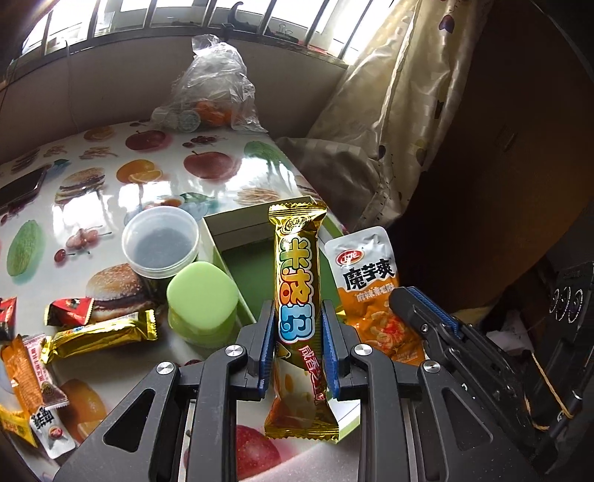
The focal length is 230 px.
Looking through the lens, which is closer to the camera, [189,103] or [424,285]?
[189,103]

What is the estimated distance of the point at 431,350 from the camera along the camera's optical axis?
4.22 inches

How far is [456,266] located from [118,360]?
99.5cm

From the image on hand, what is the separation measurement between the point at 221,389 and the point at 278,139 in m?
0.690

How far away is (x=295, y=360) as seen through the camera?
0.312ft

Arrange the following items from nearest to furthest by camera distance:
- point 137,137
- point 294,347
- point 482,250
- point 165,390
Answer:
1. point 165,390
2. point 294,347
3. point 137,137
4. point 482,250

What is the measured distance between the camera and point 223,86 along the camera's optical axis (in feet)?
1.054

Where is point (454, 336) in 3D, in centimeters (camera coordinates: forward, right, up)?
(10.2, 9.3, -5.1)

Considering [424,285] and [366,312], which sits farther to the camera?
[424,285]

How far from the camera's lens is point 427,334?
0.118 metres

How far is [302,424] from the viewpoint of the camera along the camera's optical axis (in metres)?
0.084

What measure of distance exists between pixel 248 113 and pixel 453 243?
2.697 ft

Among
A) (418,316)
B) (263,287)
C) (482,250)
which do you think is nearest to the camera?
(418,316)

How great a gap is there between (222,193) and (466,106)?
750 mm

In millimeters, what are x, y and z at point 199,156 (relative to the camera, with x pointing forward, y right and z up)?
(338, -161, 157)

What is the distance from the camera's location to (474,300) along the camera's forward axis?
0.693 m

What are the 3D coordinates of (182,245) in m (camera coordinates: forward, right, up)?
(0.166, -0.090, 0.003)

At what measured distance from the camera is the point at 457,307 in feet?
2.486

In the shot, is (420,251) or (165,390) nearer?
(165,390)

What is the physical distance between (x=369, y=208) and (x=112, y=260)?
1.970ft

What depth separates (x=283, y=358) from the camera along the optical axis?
9.6 cm

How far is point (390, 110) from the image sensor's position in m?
0.478

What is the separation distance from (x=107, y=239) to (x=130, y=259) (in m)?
0.106
